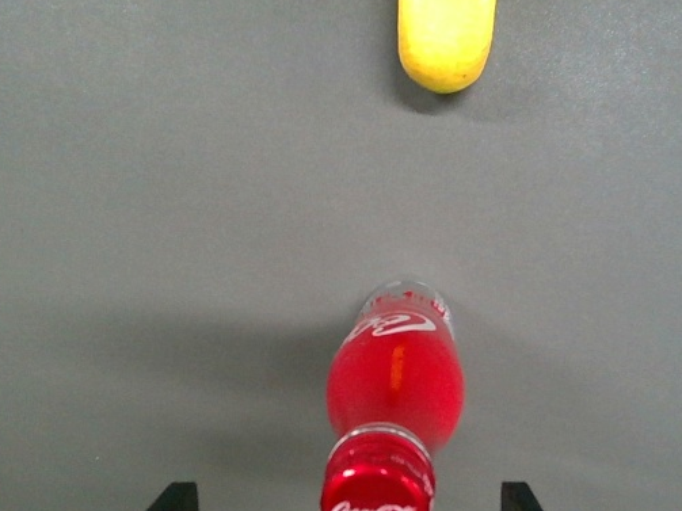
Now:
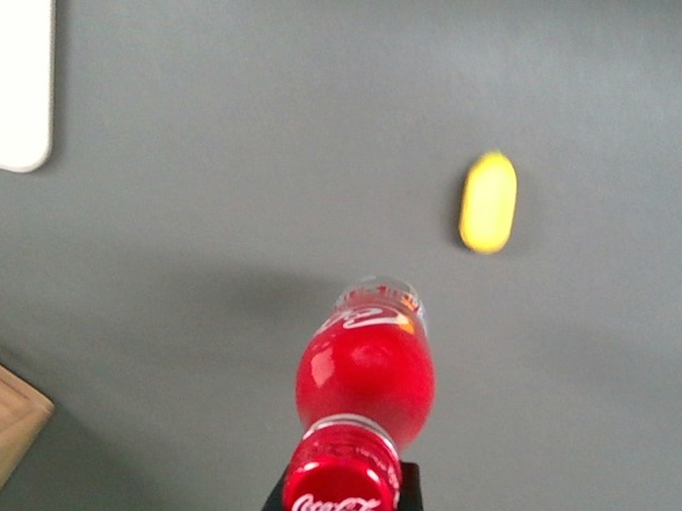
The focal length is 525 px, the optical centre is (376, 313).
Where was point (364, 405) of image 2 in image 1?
moved
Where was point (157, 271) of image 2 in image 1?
out of view
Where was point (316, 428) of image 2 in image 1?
moved
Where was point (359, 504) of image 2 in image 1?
moved
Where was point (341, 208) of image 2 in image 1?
[193, 41]
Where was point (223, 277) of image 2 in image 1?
[0, 187]
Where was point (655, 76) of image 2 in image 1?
out of view
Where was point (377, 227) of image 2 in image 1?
[261, 74]
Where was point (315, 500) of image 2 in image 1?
moved
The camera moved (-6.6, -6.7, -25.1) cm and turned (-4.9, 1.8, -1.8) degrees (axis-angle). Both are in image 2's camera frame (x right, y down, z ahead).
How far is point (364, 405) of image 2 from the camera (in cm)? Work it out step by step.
In image 1: it moved, so can't triangulate
Depth by eye ≈ 15.8 cm
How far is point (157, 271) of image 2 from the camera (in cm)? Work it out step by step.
In image 1: out of view, so can't triangulate
Depth by eye ≈ 53.6 cm
